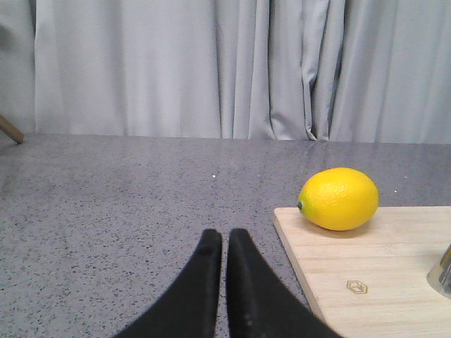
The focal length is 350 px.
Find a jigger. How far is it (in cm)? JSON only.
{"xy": [439, 276], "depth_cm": 29.6}
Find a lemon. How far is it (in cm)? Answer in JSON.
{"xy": [339, 198], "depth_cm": 35.0}
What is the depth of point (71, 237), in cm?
38.4
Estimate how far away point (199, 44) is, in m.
0.672
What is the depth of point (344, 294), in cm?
29.1
